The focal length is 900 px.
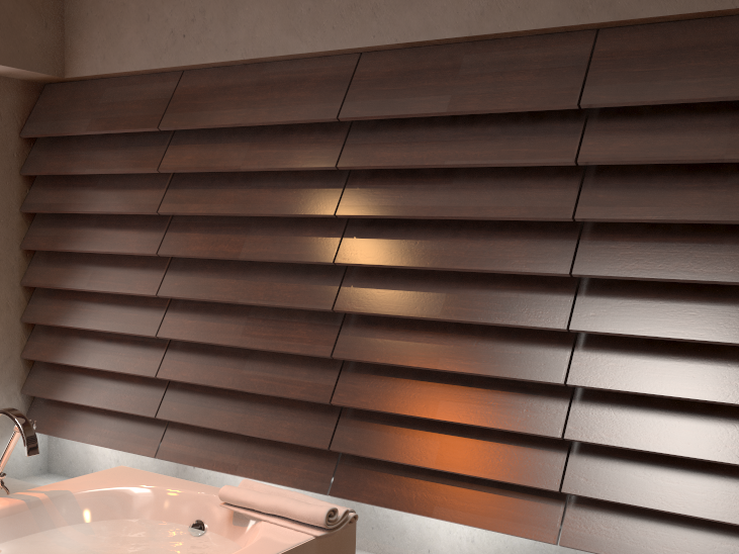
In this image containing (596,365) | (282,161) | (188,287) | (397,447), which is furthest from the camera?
(188,287)

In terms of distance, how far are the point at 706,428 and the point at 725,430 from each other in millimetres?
59

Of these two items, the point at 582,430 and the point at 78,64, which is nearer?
the point at 582,430

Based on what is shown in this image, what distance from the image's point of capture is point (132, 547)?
2.35 metres

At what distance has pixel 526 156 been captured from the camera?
315cm

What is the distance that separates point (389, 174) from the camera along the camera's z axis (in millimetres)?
3544

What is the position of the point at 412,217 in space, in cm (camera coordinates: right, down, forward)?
(16, -22, 340)

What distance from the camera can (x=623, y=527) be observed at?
9.94 feet

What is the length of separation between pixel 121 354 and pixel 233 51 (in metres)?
1.53

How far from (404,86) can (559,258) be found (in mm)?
918

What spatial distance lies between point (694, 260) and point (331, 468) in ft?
5.49

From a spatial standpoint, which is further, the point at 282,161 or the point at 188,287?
the point at 188,287

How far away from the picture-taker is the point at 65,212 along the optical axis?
4.46 m

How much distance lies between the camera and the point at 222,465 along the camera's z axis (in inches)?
155

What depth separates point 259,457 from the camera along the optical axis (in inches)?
153

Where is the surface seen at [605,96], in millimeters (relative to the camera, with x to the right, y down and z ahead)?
(782, -598, 3001)

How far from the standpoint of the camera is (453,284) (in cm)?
338

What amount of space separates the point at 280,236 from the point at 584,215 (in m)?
1.34

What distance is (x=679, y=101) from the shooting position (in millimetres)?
2869

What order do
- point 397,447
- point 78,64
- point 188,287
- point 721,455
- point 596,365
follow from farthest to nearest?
point 78,64, point 188,287, point 397,447, point 596,365, point 721,455

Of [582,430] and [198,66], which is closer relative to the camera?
[582,430]

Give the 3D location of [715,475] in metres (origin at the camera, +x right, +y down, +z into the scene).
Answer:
(1.12, 0.65, 2.89)

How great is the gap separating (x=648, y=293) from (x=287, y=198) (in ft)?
5.01
